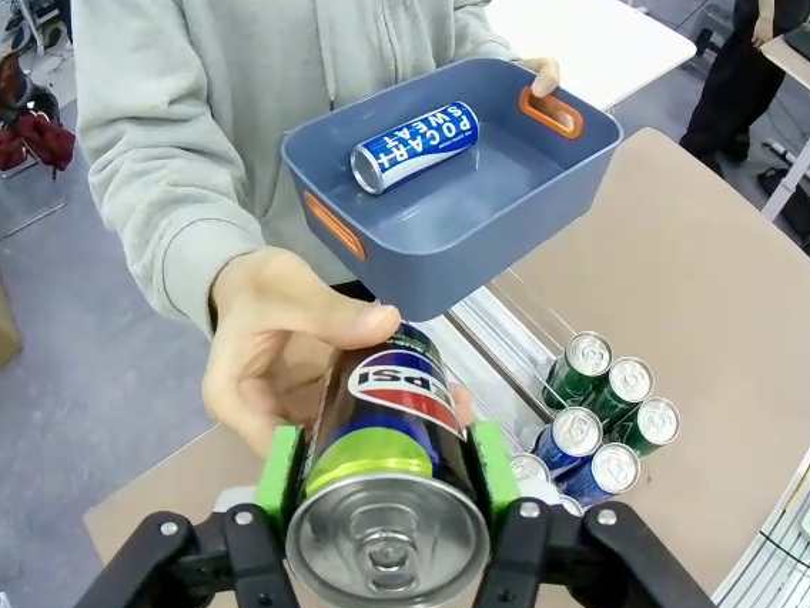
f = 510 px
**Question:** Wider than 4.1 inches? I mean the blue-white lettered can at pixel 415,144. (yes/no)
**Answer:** no

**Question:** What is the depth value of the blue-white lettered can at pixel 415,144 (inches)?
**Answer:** 18.9 inches

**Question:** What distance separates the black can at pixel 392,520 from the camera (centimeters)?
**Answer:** 10.6 centimeters

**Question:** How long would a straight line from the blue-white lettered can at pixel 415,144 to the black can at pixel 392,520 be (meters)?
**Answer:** 0.421 meters

